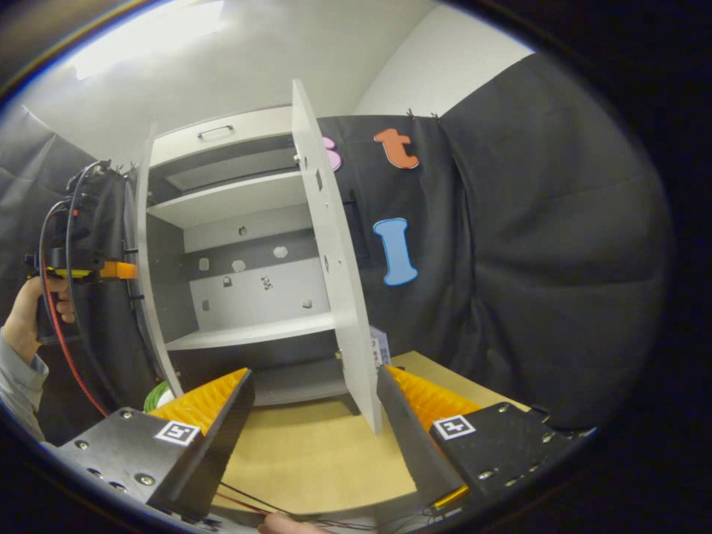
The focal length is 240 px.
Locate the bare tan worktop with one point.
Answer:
(311, 459)

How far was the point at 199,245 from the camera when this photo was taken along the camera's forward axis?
71.7 centimetres

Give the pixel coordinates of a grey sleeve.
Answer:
[7, 378]

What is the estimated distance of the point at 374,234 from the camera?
943mm

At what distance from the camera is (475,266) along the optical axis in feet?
3.22

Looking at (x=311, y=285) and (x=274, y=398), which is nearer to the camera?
(x=274, y=398)

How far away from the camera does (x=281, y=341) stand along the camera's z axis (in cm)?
79.4

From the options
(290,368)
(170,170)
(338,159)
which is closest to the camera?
(170,170)

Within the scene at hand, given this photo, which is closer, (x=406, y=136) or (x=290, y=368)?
(x=290, y=368)

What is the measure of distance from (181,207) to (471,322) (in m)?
1.26

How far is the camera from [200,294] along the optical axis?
0.71 meters

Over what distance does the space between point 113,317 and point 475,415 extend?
119.5cm

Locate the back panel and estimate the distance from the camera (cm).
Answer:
(259, 285), 77.5 cm

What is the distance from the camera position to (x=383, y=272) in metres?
0.96

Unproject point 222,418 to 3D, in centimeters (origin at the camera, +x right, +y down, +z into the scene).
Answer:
(-5.5, 7.8, 7.2)

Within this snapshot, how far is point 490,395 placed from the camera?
0.52 metres

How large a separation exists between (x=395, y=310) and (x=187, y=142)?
1018 millimetres

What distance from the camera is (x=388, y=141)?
0.95 metres

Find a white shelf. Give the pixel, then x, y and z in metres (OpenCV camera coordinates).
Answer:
[252,334], at (-0.265, 0.201, 0.552)

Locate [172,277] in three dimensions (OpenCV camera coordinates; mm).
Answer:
(-561, 32, 570)

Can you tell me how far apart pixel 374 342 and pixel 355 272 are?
1.242 feet
